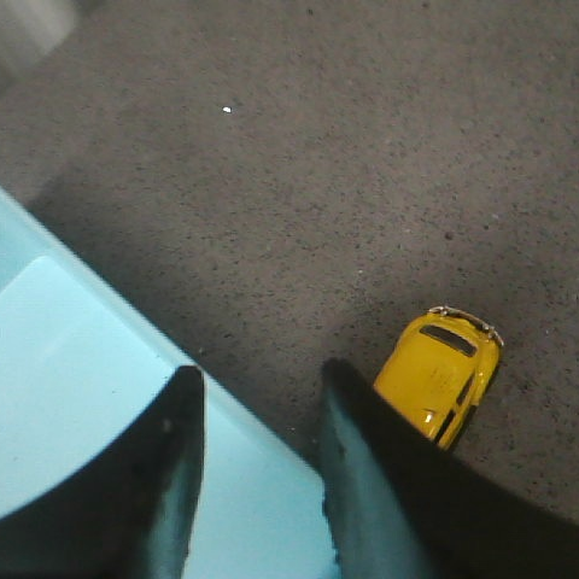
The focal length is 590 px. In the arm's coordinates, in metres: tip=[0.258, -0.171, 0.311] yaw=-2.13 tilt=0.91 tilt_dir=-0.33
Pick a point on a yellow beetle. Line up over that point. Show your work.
Yellow beetle: at (434, 376)
Where the gripper would land: (356, 537)
Gap right in the picture ~ 0.043 m
Gap up in the picture ~ 0.061 m
Picture right, in the arm's axes = (cos(yaw), sin(yaw)) = (cos(-2.13), sin(-2.13)) = (-0.531, -0.848)
Picture up, in the arm's axes = (-sin(yaw), cos(yaw)) = (0.848, -0.531)
Move = gap right * picture right + gap up * picture up = 0.043 * (-0.531, -0.848) + 0.061 * (0.848, -0.531) = (0.029, -0.069) m
Target = tip + move = (0.258, -0.171) + (0.029, -0.069) = (0.287, -0.240) m
Distance to move = sqrt(0.029**2 + (-0.069)**2) = 0.075 m
Lined up already (within 0.02 m)? 0.075 >= 0.02, so no
